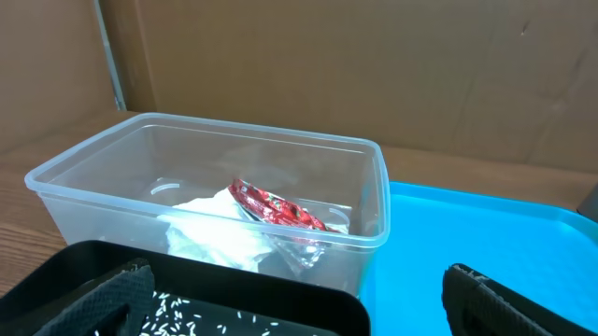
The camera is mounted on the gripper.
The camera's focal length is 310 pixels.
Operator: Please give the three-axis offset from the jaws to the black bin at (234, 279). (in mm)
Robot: left 55mm; down 122mm; forward 115mm
